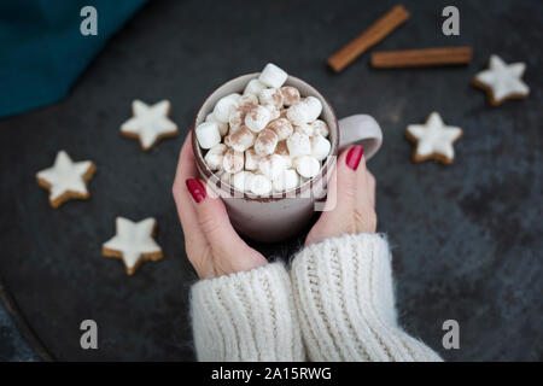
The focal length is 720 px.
Query: What's the actual width across the mini marshmallow @ <304, 111>? [cm]
Result: 1.4
Query: Is the mini marshmallow @ <304, 111> the larger one, or is the cinnamon stick @ <421, 57>?
Result: cinnamon stick
Query: The star-shaped cookie @ <133, 243>: how wide? [cm]
Result: 4.6
Query: How wide is the pile of marshmallows @ <264, 136>, so I know how far to open the claw? [cm]
Result: 7.1
